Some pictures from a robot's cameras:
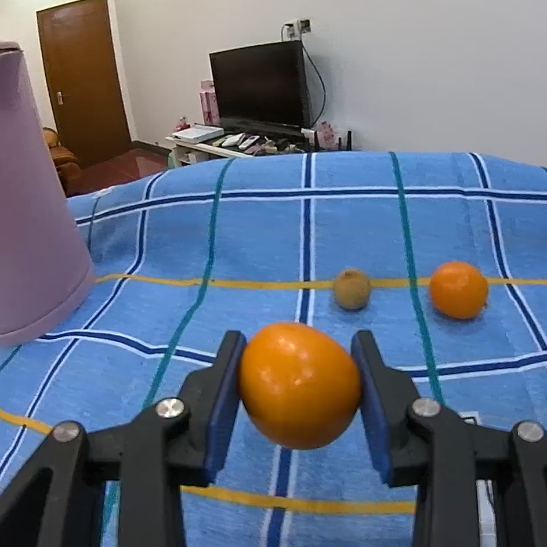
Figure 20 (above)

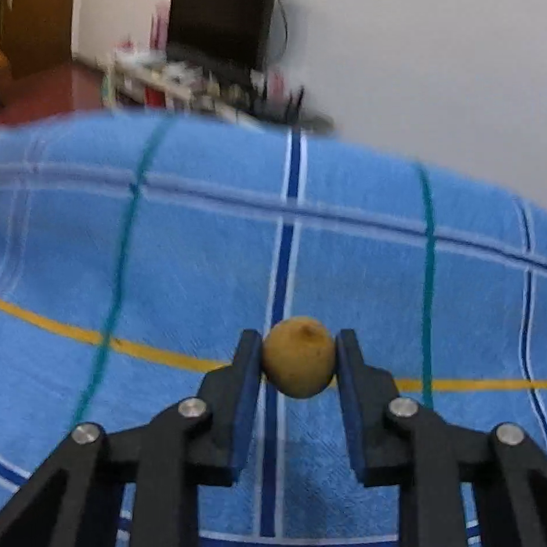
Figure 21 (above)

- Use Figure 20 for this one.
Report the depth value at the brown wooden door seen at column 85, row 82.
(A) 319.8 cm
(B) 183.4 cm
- (A) 319.8 cm
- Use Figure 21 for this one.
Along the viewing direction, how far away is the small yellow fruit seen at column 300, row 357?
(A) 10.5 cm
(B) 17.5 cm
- (A) 10.5 cm
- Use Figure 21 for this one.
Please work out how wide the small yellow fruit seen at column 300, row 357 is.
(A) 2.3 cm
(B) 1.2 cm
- (A) 2.3 cm
